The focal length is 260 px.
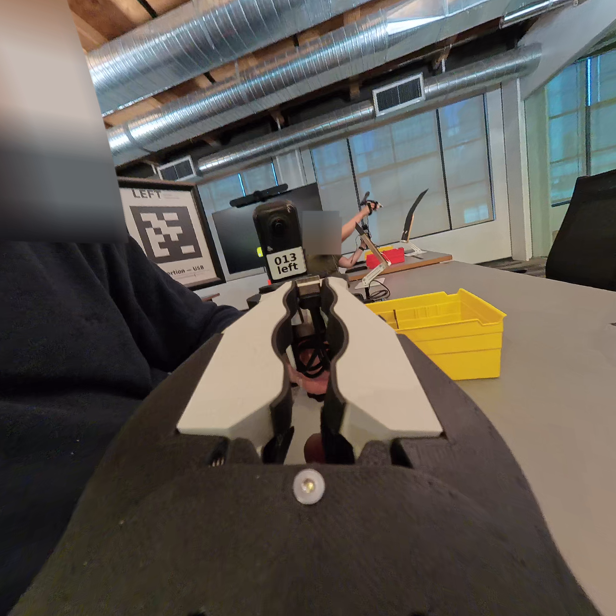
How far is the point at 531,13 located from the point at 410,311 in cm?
413.6

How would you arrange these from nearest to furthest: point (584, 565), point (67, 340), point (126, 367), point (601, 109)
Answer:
point (584, 565)
point (67, 340)
point (126, 367)
point (601, 109)

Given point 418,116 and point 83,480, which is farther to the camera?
point 418,116

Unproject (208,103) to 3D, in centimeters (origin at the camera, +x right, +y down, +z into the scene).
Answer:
(-113.6, -234.5, 297.6)

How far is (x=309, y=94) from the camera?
3777 mm

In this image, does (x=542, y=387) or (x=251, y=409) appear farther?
(x=542, y=387)

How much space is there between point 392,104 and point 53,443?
4937mm

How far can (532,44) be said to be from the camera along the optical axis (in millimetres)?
3446

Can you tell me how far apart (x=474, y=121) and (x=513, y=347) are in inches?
219.88

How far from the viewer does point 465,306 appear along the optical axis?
52.8 cm

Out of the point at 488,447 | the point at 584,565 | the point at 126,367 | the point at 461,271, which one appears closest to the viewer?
the point at 488,447

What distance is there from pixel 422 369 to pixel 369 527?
48mm

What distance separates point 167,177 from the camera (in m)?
4.44

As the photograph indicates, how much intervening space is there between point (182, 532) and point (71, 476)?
0.25 m

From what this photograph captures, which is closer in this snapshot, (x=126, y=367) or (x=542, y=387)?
(x=126, y=367)

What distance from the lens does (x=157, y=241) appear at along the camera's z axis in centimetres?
69.4

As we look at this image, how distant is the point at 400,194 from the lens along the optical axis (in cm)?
483.3

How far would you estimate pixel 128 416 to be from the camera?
26.5 centimetres

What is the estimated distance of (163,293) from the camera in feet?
1.33

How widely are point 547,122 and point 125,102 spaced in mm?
5604

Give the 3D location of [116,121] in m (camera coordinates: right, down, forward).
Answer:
(-2.477, -2.416, 3.363)

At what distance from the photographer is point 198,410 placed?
0.222 ft

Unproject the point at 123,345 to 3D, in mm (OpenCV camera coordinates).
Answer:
(-218, 44, 308)
